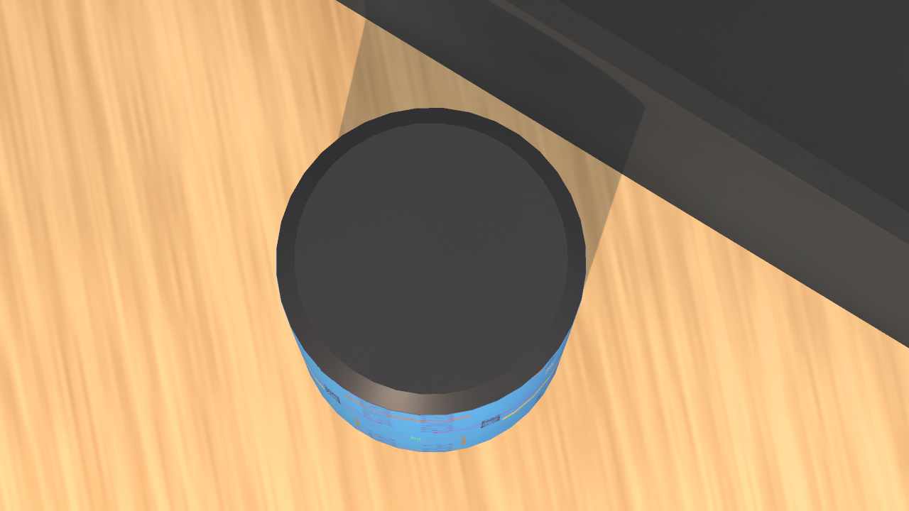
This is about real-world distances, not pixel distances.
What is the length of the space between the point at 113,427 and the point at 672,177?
152 millimetres

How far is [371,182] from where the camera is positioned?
0.716 m

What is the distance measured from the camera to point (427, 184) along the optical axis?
716 mm

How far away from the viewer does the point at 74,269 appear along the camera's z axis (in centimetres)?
83.6

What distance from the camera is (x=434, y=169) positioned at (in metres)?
0.716

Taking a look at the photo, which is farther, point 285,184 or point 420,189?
point 285,184

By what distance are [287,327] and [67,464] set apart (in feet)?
0.209

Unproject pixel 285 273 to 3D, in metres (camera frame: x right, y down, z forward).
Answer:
(-0.036, 0.004, 0.716)

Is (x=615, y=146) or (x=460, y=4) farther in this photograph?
(x=615, y=146)

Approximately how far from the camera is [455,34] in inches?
31.26

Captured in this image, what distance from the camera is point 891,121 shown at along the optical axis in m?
0.839

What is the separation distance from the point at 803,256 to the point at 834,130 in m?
0.050

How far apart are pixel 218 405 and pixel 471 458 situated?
64 millimetres

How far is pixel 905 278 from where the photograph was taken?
2.475 ft

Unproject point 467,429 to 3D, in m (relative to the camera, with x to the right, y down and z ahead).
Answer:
(0.003, 0.040, 0.767)

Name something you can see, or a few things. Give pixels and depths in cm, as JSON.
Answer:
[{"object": "can", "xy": [431, 277], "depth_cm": 71.4}]

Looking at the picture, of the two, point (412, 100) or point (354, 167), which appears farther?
point (412, 100)

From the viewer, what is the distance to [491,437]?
2.690 ft
